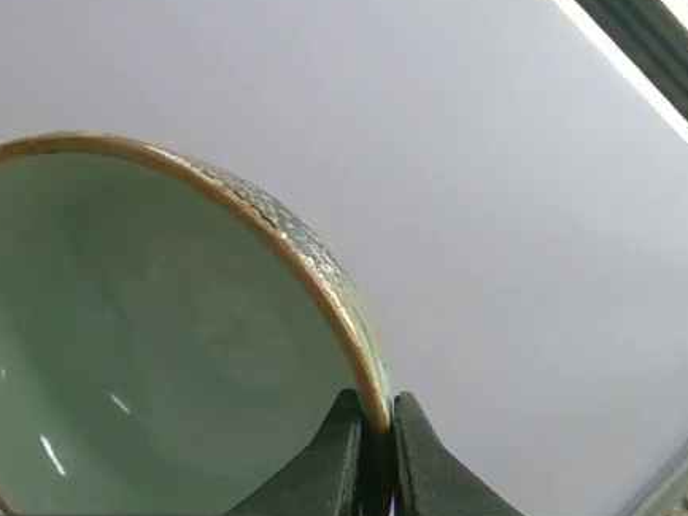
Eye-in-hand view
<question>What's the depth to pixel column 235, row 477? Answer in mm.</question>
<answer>That's 181 millimeters.</answer>
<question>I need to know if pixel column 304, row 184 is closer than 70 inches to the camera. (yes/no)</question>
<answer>yes</answer>
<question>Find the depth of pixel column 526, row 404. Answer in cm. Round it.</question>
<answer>Estimated at 81 centimeters.</answer>
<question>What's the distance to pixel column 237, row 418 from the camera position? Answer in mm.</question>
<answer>It's 182 millimeters away.</answer>
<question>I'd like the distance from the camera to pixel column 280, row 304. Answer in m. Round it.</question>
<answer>0.17 meters, roughly.</answer>
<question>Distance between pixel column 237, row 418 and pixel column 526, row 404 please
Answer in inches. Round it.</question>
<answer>27 inches or so.</answer>
